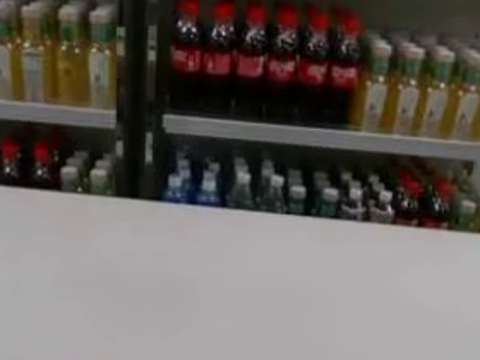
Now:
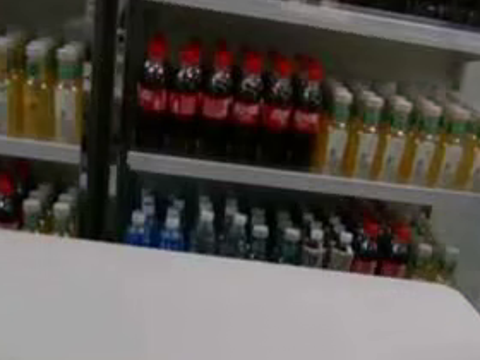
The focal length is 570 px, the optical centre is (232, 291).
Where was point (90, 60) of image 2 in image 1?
[122, 24]
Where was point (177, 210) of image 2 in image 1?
[213, 172]
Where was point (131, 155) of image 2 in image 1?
[166, 118]
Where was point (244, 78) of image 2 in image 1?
[279, 33]
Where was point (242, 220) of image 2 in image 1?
[279, 181]
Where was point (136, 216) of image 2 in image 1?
[172, 180]
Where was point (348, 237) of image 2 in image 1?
[388, 196]
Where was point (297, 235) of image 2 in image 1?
[335, 195]
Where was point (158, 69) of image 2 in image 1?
[191, 28]
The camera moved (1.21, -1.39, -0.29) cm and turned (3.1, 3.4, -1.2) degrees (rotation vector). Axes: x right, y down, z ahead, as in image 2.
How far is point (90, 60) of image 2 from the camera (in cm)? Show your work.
In image 1: (122, 24)
Lens distortion: small
Corrected for the turn = (122, 24) rotated by (-3.1, -3.4, 1.2) degrees = (95, 55)
Parallax in x = 95 − 90 = 5 px, too small to triangulate
Depth ≈ 112.2 cm
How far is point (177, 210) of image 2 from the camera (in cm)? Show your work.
In image 1: (213, 172)
Lens distortion: small
Corrected for the turn = (213, 172) rotated by (-3.1, -3.4, 1.2) degrees = (182, 203)
Parallax in y = 203 − 210 = -7 px, too small to triangulate
Depth ≈ 144.7 cm
